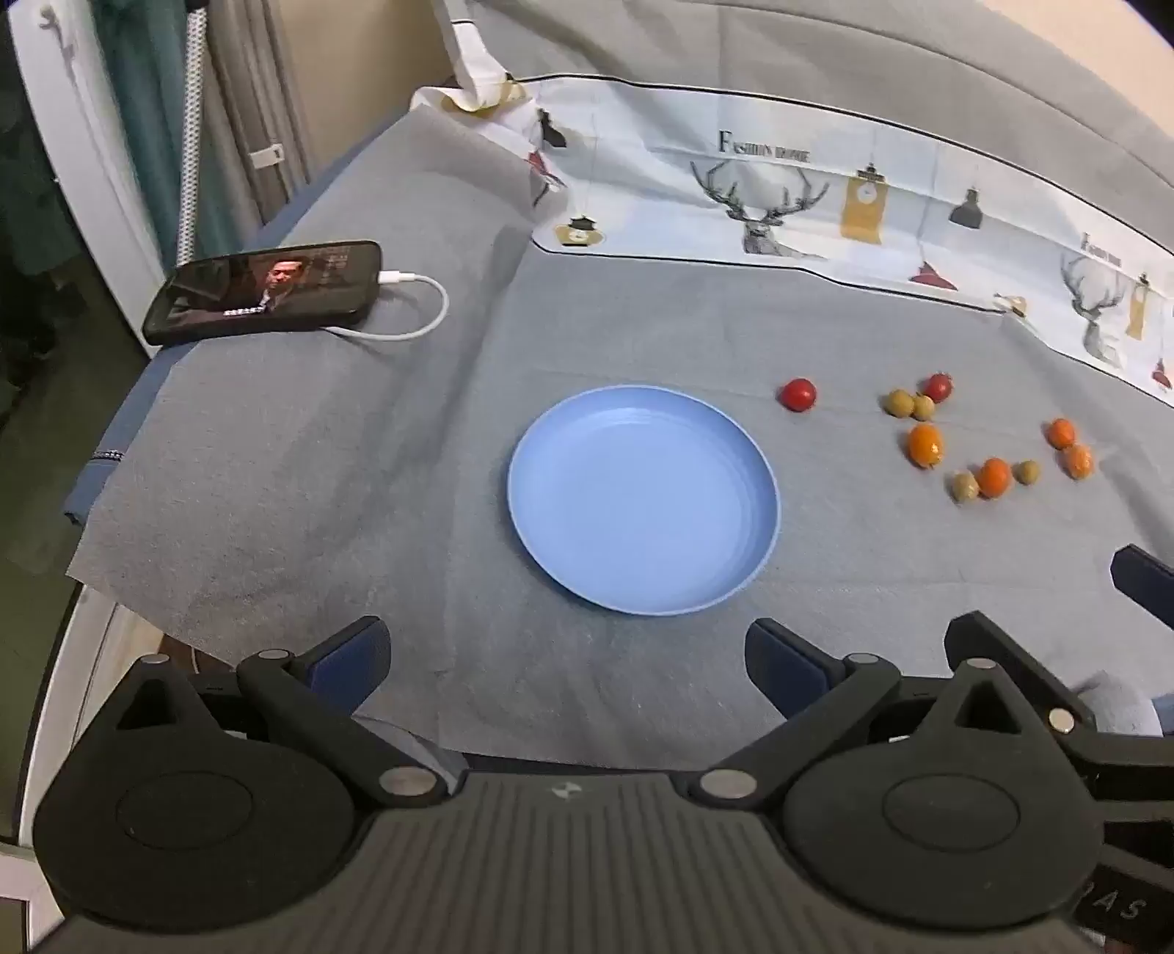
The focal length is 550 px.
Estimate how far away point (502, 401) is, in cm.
44.7
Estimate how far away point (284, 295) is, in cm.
27.8
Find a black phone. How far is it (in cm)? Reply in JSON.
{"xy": [299, 286], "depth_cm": 28.3}
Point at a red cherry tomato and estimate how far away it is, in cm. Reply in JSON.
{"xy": [797, 395], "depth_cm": 45.0}
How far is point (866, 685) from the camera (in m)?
0.080
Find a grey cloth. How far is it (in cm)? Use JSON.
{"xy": [299, 485], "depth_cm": 24.7}
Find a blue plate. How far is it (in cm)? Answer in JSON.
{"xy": [642, 498], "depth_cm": 39.4}
